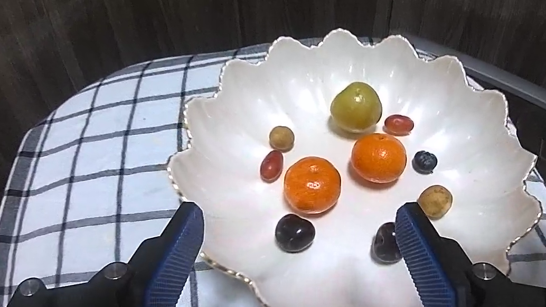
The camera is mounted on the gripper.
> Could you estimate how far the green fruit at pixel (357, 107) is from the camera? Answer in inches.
about 11 in
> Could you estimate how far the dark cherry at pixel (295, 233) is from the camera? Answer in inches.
about 8 in
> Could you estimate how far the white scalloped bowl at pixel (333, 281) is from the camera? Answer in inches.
about 8 in
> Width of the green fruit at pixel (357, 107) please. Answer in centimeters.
about 4 cm
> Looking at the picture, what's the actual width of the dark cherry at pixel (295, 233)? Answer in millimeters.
about 28 mm
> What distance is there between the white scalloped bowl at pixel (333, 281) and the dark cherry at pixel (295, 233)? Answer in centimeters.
about 4 cm
